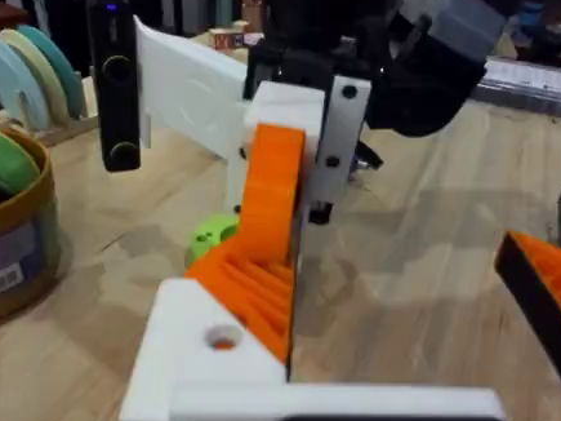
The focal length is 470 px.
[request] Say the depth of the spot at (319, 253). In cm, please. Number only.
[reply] 44.1
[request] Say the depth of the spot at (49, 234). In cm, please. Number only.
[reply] 35.9
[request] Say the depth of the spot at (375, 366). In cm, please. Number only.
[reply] 34.2
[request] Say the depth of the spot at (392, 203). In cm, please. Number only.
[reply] 52.2
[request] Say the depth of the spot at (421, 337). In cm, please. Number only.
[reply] 36.8
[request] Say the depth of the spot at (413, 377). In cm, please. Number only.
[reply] 33.7
